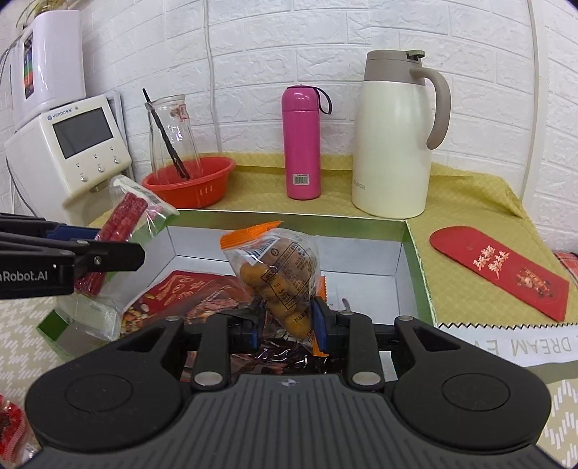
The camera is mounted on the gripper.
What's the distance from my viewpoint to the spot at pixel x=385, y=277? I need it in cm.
27.5
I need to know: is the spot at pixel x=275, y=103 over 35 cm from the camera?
yes
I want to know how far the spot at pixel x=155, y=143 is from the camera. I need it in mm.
441
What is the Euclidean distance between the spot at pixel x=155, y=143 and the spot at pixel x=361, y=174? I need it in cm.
37.6
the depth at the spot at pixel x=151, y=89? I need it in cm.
52.3
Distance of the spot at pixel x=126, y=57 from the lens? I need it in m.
0.487
